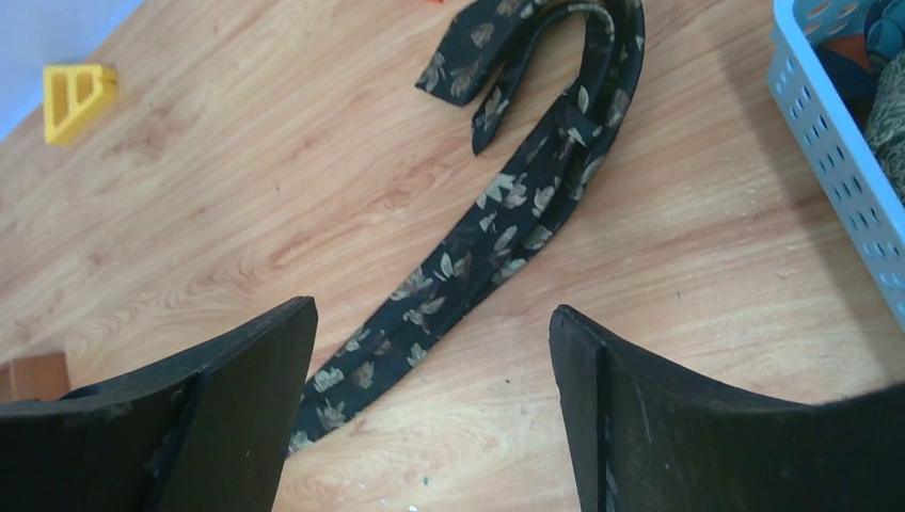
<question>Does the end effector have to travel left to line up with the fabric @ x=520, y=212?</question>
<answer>Nope</answer>
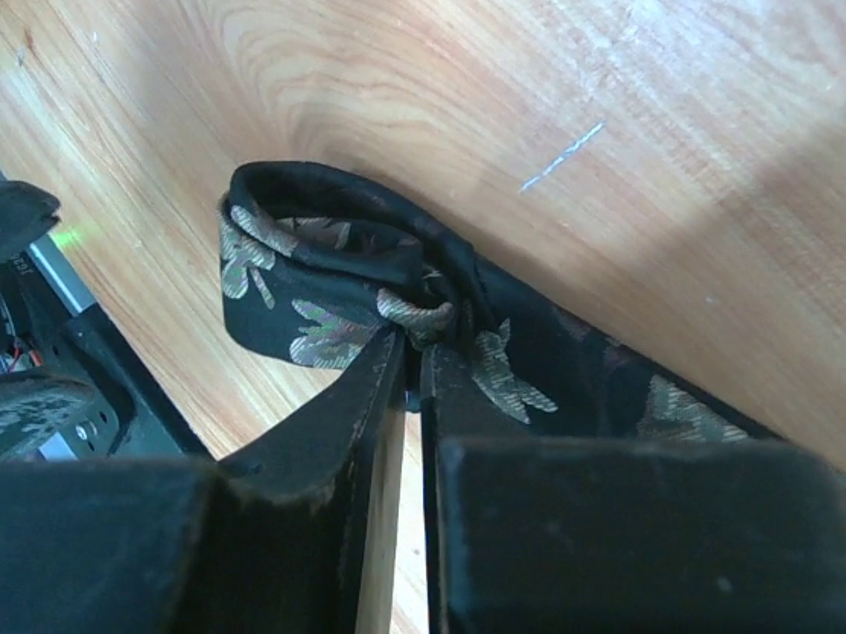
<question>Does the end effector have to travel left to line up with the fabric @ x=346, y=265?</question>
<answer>Yep</answer>
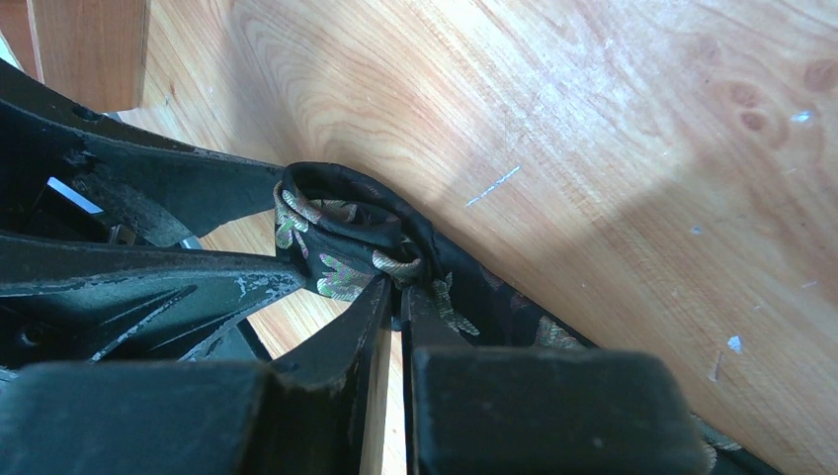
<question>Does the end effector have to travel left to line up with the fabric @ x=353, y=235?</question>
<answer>Yep</answer>
